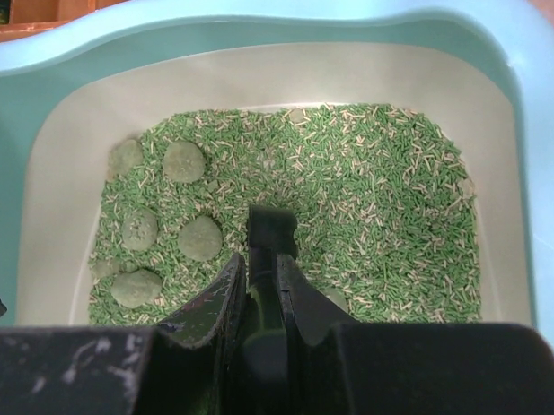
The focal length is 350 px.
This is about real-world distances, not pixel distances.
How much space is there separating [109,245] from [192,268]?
73 millimetres

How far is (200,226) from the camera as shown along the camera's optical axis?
288mm

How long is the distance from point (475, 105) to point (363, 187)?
0.086m

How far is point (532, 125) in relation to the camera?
9.7 centimetres

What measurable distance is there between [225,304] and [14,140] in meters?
0.215

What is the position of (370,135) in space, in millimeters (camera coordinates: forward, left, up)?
(255, -67, 52)

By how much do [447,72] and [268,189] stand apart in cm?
14.9

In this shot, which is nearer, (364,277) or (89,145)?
(364,277)

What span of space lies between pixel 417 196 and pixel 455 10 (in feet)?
0.517

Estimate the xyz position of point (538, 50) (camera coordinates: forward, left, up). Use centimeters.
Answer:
(9.1, -6.7, 4.0)

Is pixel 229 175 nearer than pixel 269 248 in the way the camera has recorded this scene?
No

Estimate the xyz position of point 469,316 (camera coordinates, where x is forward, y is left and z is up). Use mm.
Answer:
(227, -125, -71)

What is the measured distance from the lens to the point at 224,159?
29.3 centimetres

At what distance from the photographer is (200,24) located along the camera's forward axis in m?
0.140

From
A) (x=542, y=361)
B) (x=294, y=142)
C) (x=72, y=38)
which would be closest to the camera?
(x=542, y=361)

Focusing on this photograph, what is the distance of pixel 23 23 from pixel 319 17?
0.310m

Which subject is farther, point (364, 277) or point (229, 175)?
point (229, 175)

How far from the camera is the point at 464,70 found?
0.178m

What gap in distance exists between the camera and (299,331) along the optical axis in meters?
0.071

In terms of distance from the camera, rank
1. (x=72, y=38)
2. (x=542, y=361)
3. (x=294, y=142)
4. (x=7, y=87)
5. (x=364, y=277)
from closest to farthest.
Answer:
(x=542, y=361) → (x=72, y=38) → (x=7, y=87) → (x=364, y=277) → (x=294, y=142)

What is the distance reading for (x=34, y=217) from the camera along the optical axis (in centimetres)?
24.6

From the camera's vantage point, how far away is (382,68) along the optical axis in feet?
0.676

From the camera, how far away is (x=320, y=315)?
0.083 m
